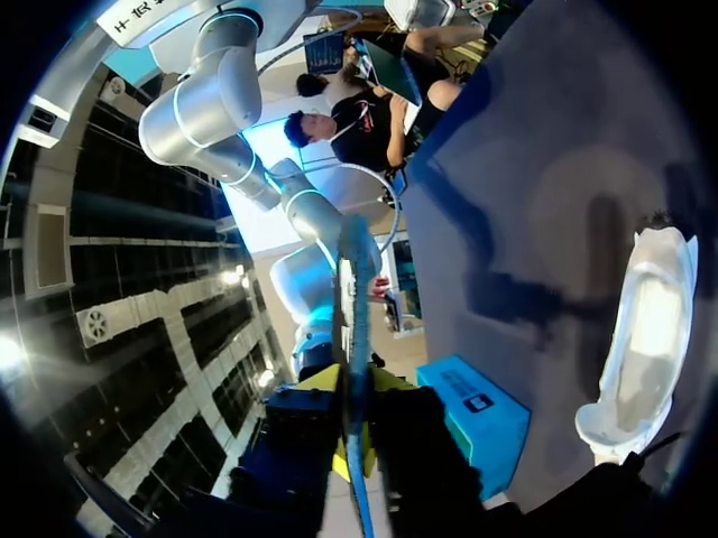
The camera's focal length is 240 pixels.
How much farther from the camera is pixel 272,361 than pixel 408,253?
a. 3.29 meters
b. 5.98 meters
b
How much distance separates the camera from pixel 490,364?
a. 1.83 meters
b. 0.47 meters
c. 0.93 meters
b
i need the depth for pixel 416,147
a. 1.12 meters
b. 0.73 meters
a
Is pixel 307,132 or is pixel 173,386 the farther one from the camera?
a. pixel 307,132
b. pixel 173,386
b
How far back from the lens is pixel 290,231?
a. 1.89 meters
b. 0.91 meters
a
